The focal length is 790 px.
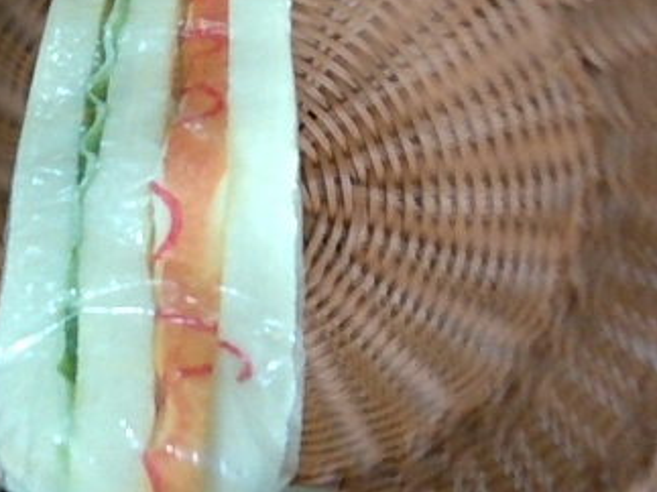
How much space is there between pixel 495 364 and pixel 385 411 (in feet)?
0.129

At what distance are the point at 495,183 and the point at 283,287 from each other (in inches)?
5.06

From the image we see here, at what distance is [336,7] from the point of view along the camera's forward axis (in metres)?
0.230

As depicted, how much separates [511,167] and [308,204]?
0.201 ft

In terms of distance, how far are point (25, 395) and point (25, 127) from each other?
2.03 inches

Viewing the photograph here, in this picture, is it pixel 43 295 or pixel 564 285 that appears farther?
pixel 564 285

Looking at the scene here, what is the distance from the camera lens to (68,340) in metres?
0.125

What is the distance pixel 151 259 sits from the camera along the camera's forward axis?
0.127 m

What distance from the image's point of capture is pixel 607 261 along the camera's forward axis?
0.814ft

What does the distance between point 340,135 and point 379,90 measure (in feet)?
0.058

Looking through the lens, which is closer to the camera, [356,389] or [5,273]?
[5,273]

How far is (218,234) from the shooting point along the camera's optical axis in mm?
131

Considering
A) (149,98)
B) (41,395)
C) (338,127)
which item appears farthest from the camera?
(338,127)

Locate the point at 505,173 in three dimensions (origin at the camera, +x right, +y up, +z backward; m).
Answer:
(0.051, 0.022, -0.243)

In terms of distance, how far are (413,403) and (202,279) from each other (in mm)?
161

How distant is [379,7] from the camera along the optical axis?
230 millimetres

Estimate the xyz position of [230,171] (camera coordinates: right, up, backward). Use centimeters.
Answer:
(-1.7, 1.3, -13.6)

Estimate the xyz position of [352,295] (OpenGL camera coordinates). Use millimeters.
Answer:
(7, -16, -261)

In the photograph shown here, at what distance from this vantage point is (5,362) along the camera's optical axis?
124mm

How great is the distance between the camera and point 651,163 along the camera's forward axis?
0.227 meters

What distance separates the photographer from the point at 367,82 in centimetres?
23.6

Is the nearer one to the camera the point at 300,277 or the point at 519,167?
the point at 300,277

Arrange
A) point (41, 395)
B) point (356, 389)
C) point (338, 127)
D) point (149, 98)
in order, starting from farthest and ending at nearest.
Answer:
point (356, 389) > point (338, 127) > point (149, 98) > point (41, 395)
